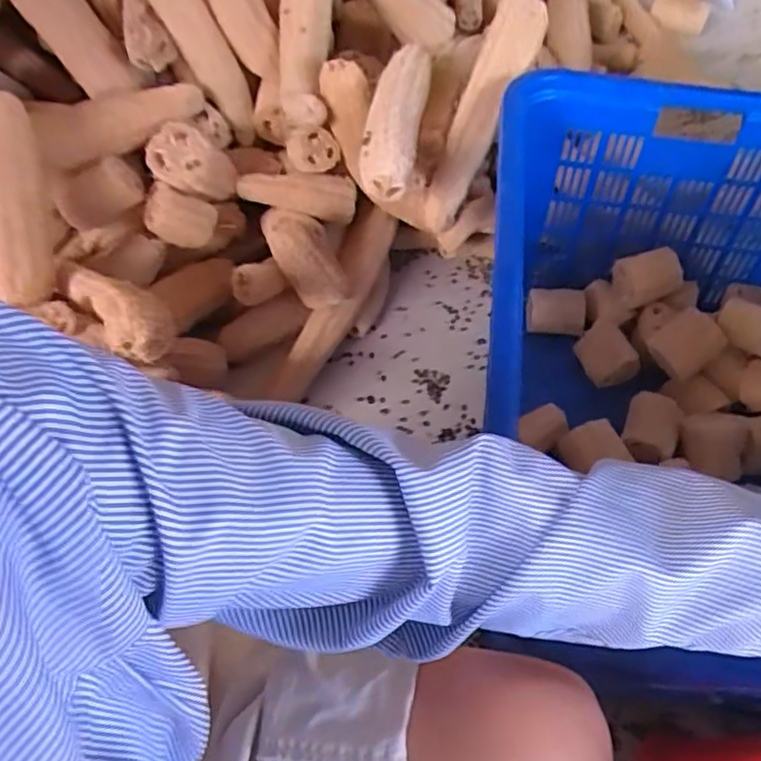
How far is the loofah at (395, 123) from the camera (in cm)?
89.7
